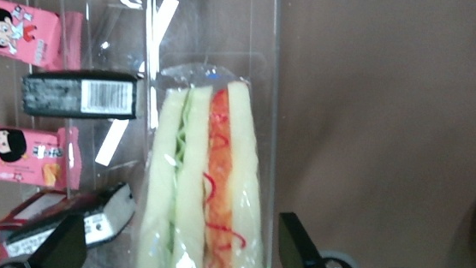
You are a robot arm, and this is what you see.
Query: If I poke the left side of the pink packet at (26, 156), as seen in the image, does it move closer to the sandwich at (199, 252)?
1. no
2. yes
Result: 2.
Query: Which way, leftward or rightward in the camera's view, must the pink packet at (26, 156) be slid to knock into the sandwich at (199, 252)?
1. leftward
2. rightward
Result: 2.
